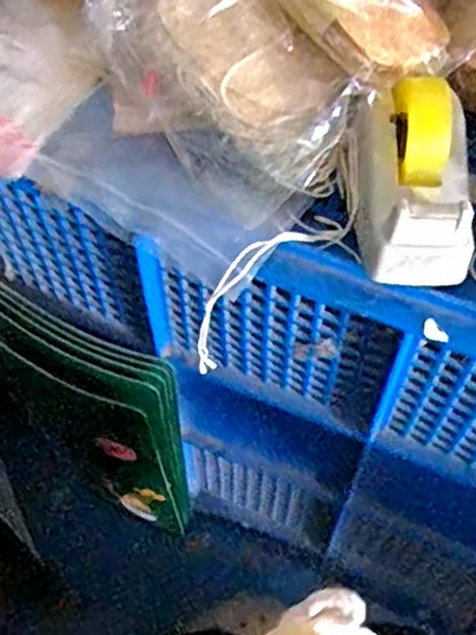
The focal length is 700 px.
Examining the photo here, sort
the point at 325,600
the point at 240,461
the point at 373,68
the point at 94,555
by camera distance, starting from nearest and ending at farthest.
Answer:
the point at 325,600, the point at 373,68, the point at 240,461, the point at 94,555

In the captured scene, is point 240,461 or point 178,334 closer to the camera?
point 178,334

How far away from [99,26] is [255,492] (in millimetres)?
464

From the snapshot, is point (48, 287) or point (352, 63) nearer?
point (352, 63)

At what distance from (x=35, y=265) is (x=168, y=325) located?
0.367 ft

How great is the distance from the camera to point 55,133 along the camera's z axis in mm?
415

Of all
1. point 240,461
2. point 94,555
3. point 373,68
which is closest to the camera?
point 373,68

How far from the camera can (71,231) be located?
456 mm

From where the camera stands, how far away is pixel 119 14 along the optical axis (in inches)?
15.52

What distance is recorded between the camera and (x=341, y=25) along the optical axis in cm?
37.8

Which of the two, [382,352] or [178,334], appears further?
[178,334]

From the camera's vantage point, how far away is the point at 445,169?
359mm

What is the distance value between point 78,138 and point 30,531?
19.52 inches

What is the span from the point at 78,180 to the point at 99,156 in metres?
0.019

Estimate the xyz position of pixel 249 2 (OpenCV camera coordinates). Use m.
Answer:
(0.006, -0.174, 0.394)

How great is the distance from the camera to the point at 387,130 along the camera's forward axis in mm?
376

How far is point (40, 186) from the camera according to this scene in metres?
0.404

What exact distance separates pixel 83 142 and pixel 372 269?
184mm

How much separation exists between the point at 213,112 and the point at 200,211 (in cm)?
5.4

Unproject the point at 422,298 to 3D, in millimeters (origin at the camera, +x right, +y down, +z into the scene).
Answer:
(94, -10, 362)

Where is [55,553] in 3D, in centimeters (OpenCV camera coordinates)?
(-20.2, 26.1, 76.0)

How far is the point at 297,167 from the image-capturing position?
1.291ft

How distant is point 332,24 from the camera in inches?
14.87
